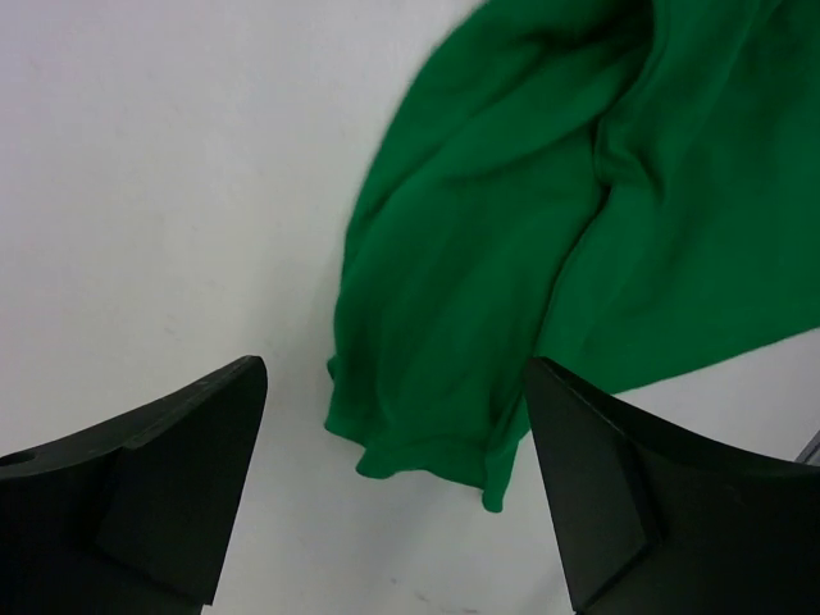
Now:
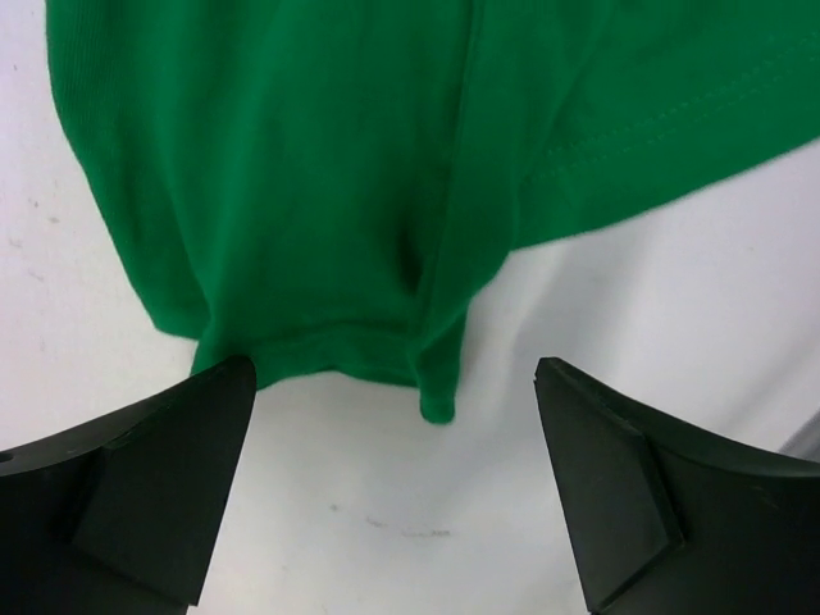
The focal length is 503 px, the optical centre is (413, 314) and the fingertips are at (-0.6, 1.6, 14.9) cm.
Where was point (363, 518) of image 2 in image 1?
[413, 592]
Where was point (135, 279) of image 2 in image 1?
[334, 398]
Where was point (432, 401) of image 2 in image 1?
[491, 495]
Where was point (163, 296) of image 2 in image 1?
[345, 409]
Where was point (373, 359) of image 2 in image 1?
[455, 463]
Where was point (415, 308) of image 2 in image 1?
[496, 433]
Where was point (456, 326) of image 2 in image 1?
[514, 449]
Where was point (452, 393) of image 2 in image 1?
[504, 497]
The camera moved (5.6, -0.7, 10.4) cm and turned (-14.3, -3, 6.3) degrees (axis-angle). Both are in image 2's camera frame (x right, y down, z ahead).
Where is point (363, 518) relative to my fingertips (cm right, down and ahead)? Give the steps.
Same point in image 1: (413, 592)
Lens distortion: small
With the camera's turn undone = (413, 592) rotated by (14.3, 3, -6.3) degrees = (459, 443)
Disparity in x = 459 − 363 = 96 px
Pixels from centre = 459 − 413 = 46 px
Depth = (focal length × move right − pixels from centre × move ahead) / disparity = (503 × 5.6 − 46 × 10.4) / 96 = (2816.8 − 478.4) / 96 = 2338.4 / 96 = 24.4 cm
Right of the camera = (x − centre x) × depth / focal length = (363 − 413) × 24.4 / 503 = -2.4 cm
Down from the camera = (y − centre y) × depth / focal length = (518 − 314) × 24.4 / 503 = 9.9 cm
From the fingertips = (right, down, depth) − fingertips = (-2.4, 9.9, 24.4) − (-0.6, 1.6, 14.9) = (-1.8, 8.3, 9.5) cm
Between the fingers? no
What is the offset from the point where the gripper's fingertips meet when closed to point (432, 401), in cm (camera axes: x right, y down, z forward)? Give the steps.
Same point in image 1: (491, 495)
Lens distortion: small
With the camera's turn undone = (491, 495) rotated by (14.3, 3, -6.3) degrees = (525, 353)
Disparity in x = 525 − 432 = 93 px
Pixels from centre = 525 − 413 = 112 px
Depth = (focal length × move right − pixels from centre × move ahead) / disparity = (503 × 5.6 − 112 × 10.4) / 93 = (2816.8 − 1164.8) / 93 = 1652 / 93 = 17.8 cm
Right of the camera = (x − centre x) × depth / focal length = (432 − 413) × 17.8 / 503 = 0.7 cm
Down from the camera = (y − centre y) × depth / focal length = (401 − 314) × 17.8 / 503 = 3.1 cm
From the fingertips = (right, down, depth) − fingertips = (0.7, 3.1, 17.8) − (-0.6, 1.6, 14.9) = (1.3, 1.5, 2.9) cm
Between the fingers? no
